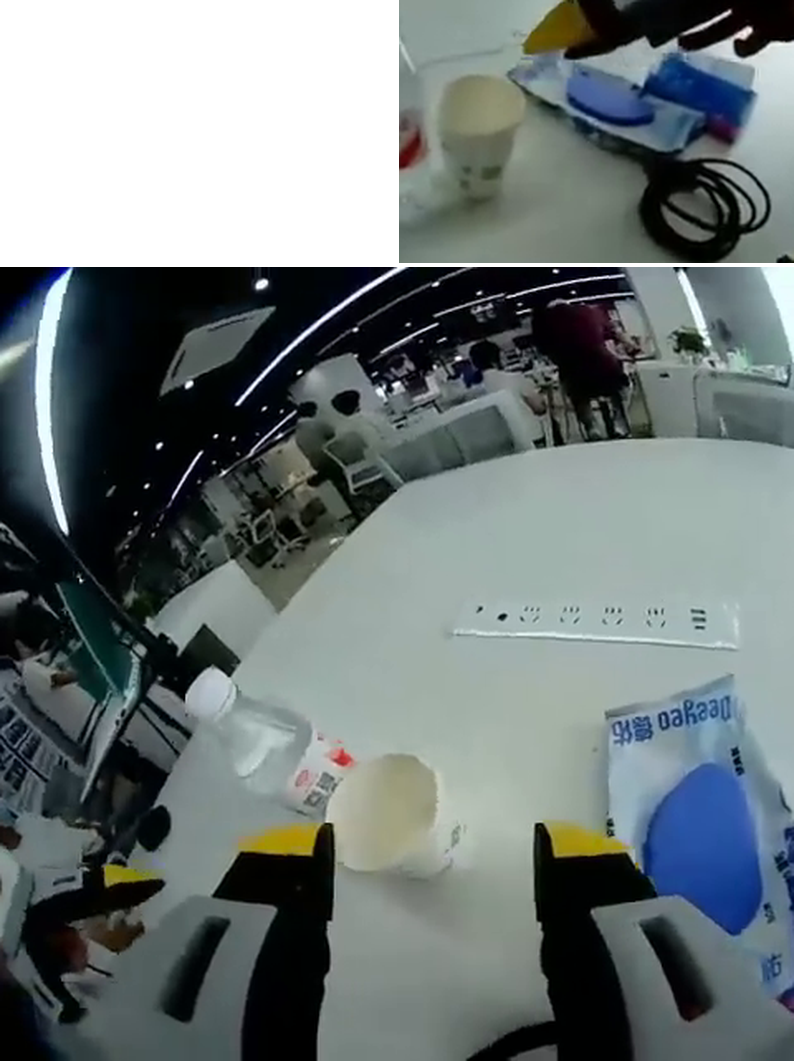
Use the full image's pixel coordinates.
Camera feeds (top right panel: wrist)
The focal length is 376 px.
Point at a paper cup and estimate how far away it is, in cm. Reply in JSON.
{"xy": [477, 133], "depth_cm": 25.1}
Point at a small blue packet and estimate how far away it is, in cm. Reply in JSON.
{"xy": [701, 92], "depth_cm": 45.7}
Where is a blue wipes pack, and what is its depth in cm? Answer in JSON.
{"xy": [604, 105], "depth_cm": 41.2}
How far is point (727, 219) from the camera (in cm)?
32.0
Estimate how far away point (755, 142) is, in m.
0.429
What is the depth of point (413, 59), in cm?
45.3
